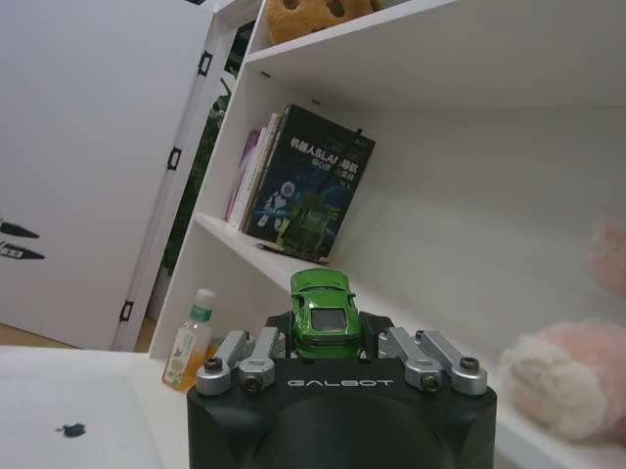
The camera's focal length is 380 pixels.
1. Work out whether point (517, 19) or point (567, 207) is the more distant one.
Point (567, 207)
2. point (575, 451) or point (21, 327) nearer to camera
Point (575, 451)
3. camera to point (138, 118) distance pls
Approximately 205.2 centimetres
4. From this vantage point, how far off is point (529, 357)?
Approximately 25.7 centimetres
